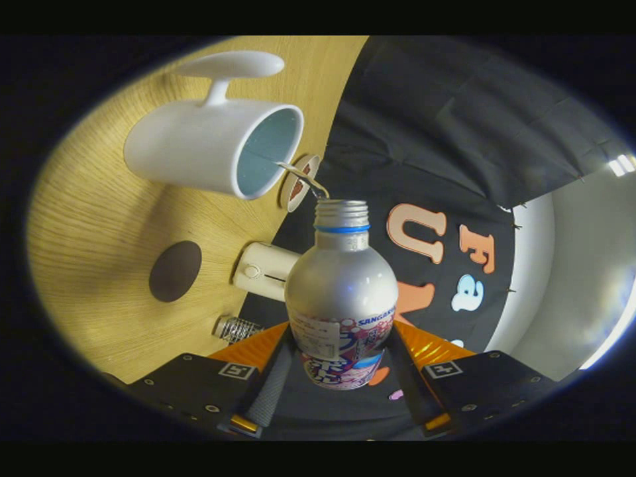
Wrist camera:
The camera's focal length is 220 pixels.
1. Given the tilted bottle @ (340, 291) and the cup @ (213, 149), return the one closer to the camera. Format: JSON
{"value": "cup"}
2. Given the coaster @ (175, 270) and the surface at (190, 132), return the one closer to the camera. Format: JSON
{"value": "surface at (190, 132)"}
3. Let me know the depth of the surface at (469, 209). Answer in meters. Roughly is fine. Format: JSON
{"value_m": 0.91}
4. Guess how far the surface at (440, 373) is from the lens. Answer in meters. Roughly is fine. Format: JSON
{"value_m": 0.06}
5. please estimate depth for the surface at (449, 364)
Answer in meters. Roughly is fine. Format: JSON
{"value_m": 0.07}
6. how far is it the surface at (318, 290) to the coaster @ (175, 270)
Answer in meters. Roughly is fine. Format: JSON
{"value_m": 0.21}
